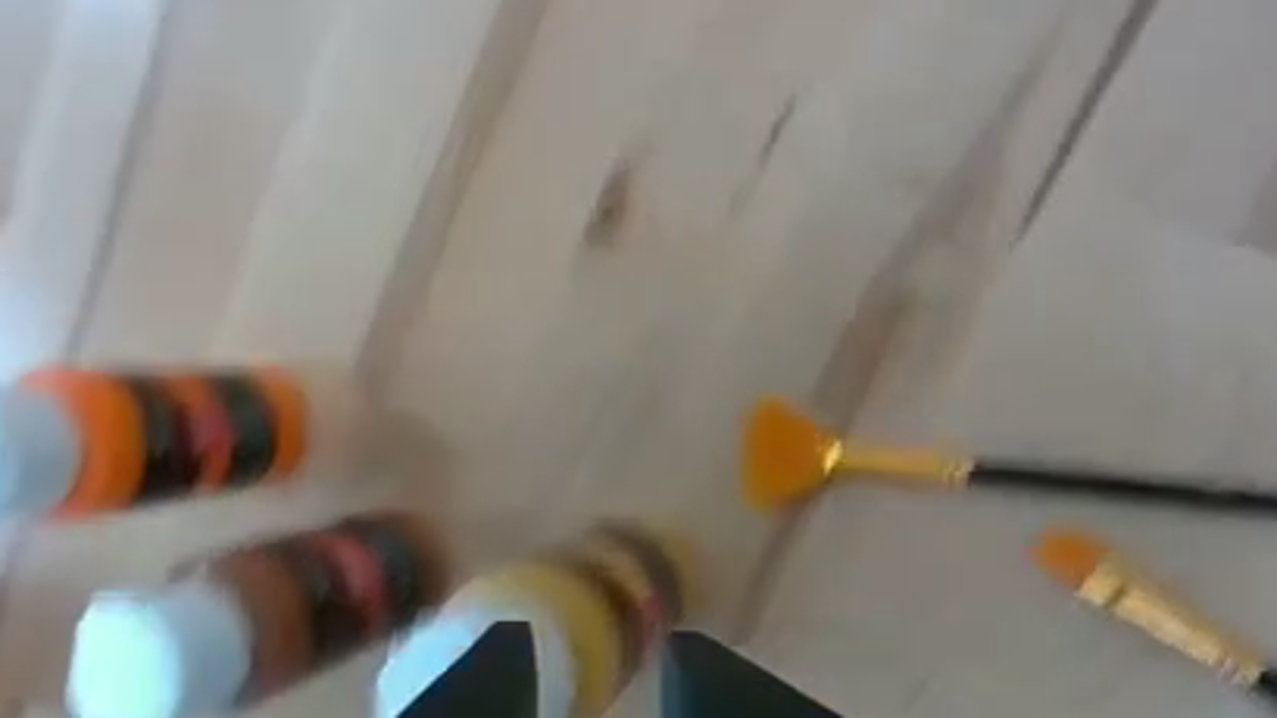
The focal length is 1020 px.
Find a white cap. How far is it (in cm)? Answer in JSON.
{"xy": [160, 666], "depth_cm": 17.9}
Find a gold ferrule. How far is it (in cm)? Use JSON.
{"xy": [1116, 588], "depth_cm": 20.5}
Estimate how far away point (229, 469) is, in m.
0.252
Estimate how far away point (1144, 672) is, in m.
0.206
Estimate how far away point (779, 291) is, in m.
0.226
